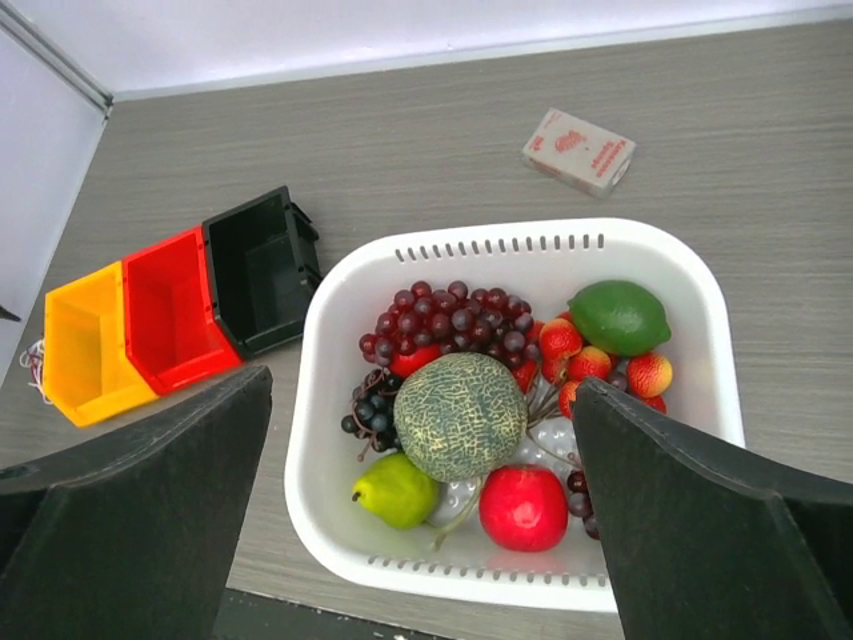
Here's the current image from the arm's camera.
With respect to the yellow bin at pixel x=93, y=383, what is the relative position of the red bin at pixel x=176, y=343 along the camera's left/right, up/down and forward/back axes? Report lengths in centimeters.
Right 11.0 cm, up 5.3 cm, forward 0.1 cm.

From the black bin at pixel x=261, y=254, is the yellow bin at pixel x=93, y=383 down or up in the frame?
Down.

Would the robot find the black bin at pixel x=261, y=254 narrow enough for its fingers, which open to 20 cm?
Yes.

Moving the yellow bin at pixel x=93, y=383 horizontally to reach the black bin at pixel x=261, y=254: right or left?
Right.

